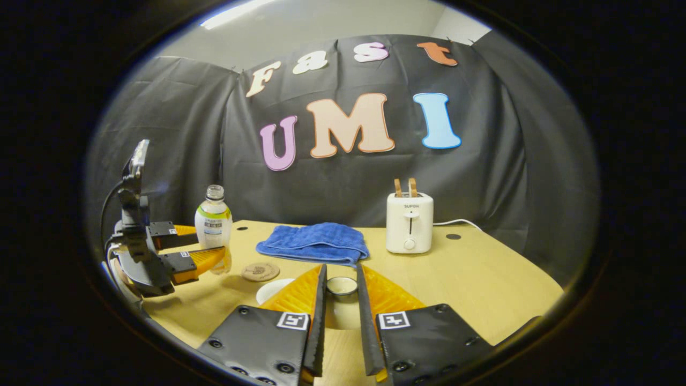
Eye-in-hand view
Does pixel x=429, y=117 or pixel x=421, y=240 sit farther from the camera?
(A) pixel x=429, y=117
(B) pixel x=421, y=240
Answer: A
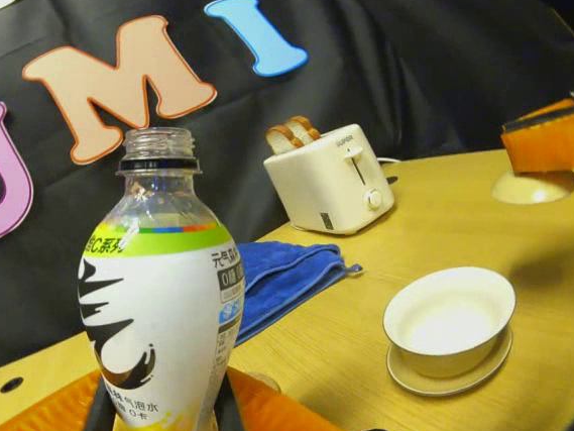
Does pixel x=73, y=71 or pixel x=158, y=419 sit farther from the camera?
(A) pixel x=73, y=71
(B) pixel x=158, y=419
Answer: A
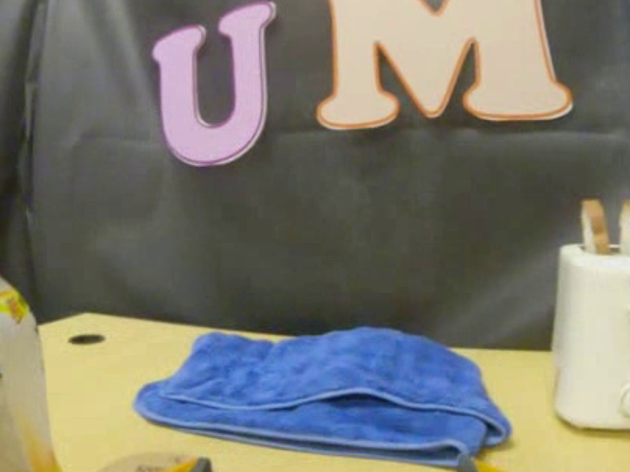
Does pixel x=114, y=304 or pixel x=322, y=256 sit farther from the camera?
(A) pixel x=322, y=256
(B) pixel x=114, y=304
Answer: B
